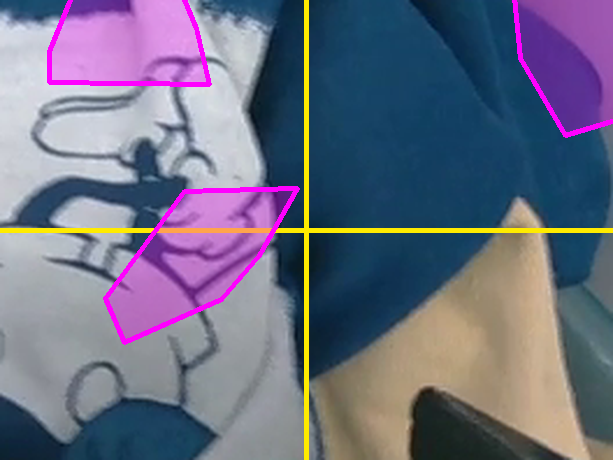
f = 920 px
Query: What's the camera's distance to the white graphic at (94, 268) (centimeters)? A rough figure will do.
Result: Roughly 13 cm.
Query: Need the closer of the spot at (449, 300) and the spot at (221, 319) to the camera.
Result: I'd say the spot at (221, 319).
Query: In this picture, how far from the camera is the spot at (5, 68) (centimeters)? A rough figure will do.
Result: The camera is 15 cm from the spot at (5, 68).
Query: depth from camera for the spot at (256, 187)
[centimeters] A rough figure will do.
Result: 14 cm.
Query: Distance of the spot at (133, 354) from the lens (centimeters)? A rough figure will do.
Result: Roughly 13 cm from the viewpoint.
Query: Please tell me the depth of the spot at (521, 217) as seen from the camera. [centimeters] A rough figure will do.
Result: About 19 cm from the camera.
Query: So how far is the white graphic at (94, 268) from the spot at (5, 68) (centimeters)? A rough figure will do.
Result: About 4 cm apart.
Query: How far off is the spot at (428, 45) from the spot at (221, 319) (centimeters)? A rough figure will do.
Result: Estimated: 6 cm.
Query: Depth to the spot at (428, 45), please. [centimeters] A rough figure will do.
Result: The depth is 17 cm.
